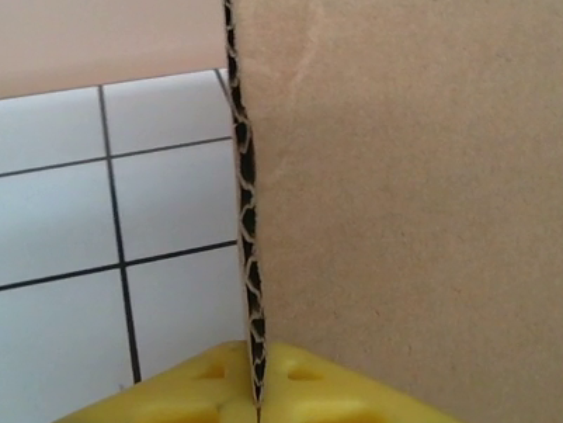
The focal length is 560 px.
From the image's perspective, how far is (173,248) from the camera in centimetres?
33.0

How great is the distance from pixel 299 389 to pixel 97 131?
1.205ft

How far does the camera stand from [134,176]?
0.373 metres

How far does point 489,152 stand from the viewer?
0.115 m

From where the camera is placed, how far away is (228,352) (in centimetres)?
8.8

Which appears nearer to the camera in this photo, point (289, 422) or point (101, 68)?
point (289, 422)

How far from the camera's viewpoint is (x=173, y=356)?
28.0 centimetres

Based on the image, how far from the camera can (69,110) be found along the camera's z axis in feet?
1.388

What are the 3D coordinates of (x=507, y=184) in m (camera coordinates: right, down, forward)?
(0.047, -0.006, 0.119)

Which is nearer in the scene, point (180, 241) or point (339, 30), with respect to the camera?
point (339, 30)

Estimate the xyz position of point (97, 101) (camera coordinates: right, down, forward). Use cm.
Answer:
(-14.8, -8.8, 43.2)

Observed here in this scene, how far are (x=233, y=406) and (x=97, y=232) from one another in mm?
284

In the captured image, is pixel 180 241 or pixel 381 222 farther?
pixel 180 241

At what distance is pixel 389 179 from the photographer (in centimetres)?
11.1

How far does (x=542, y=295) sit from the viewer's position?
0.434 ft

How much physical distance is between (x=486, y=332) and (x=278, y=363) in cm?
6.6

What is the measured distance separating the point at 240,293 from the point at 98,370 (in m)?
0.083

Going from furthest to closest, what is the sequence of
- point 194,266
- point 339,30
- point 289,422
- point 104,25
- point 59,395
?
point 104,25 > point 194,266 > point 59,395 > point 339,30 > point 289,422

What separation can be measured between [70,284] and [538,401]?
0.243 m

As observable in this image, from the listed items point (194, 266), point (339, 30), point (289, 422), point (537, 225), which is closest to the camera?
point (289, 422)

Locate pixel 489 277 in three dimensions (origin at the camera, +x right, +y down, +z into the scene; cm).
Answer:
(4.5, 1.4, 12.5)

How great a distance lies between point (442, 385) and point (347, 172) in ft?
0.193

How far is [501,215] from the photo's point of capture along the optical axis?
121 millimetres
